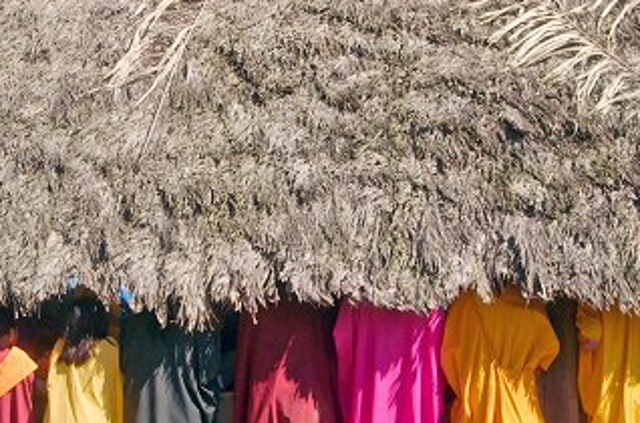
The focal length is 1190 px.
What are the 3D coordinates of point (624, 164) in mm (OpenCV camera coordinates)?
(1654, -257, 6460)

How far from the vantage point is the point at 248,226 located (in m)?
6.28

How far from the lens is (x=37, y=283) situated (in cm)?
615

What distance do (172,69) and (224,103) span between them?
486mm

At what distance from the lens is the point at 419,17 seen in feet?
24.8

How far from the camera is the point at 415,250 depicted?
6.15m

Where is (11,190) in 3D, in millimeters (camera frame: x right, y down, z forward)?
(-1715, -117, 6598)

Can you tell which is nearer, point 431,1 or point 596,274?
point 596,274

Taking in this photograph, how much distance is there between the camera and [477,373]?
6318mm

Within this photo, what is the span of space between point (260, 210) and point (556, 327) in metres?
1.75

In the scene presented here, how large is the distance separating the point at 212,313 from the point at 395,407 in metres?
1.11

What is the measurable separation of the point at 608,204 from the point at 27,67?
369 centimetres

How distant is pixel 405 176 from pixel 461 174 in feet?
1.01

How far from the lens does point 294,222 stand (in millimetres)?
6281

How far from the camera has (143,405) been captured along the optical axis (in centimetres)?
629

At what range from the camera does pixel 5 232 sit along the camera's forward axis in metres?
6.40

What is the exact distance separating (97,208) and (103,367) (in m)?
0.86

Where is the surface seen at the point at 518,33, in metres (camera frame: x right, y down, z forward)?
(1.23, -1.10, 7.38)

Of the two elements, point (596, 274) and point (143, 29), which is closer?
point (596, 274)

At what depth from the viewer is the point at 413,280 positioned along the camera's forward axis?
608 centimetres
